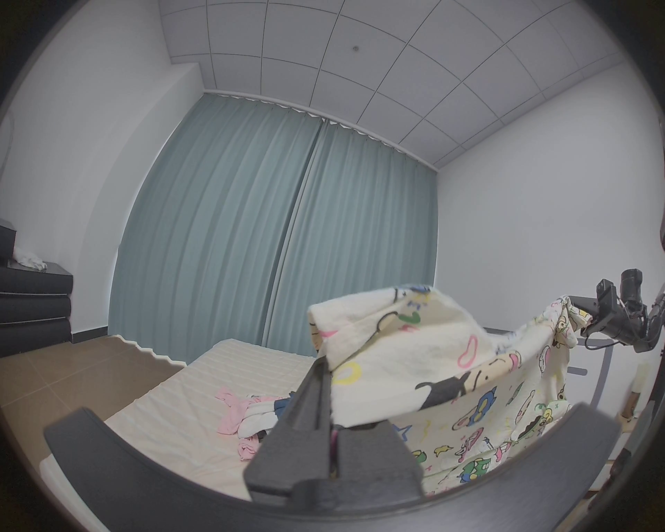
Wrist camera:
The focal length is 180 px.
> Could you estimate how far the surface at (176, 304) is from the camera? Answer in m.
Close to 1.221 metres.
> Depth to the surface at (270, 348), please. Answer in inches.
I'd say 55.6 inches.
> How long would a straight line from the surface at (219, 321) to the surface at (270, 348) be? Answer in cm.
I get 48.9 centimetres.
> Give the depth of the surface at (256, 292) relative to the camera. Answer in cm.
Around 142.0 centimetres.
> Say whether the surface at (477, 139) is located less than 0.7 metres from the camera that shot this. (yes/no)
No.
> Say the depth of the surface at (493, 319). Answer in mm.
It's roughly 1130 millimetres from the lens.
